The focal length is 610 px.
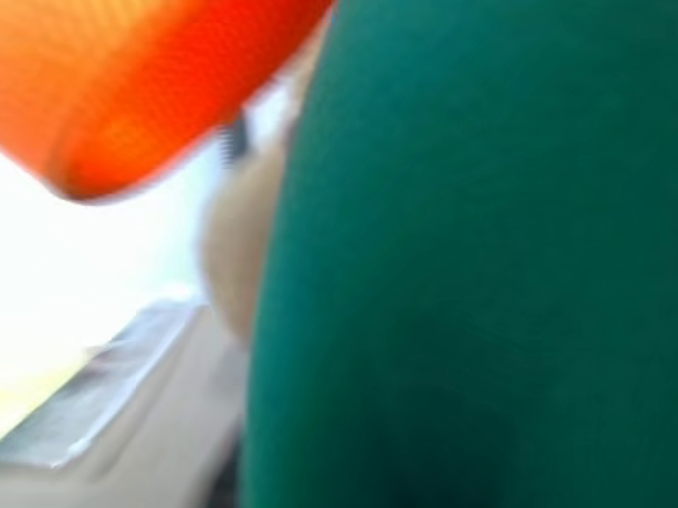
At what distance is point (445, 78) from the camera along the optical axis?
5.3 centimetres

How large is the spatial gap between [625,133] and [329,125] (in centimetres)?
2.6

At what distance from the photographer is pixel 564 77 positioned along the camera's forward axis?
5.2cm

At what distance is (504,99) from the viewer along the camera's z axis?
5.2 cm

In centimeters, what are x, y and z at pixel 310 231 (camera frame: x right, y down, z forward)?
(-0.3, -0.2, 6.1)

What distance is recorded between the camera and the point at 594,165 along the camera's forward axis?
5.1 cm

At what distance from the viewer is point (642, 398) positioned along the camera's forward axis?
54mm

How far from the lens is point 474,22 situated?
5.3cm

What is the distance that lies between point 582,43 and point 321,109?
2.4 cm

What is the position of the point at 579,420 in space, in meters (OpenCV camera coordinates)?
(0.022, 0.015, 0.055)

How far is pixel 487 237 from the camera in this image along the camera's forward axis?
0.176 ft

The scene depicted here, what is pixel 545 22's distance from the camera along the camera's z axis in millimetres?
51

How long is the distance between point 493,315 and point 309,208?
0.82 inches

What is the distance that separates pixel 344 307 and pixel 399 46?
0.024 metres

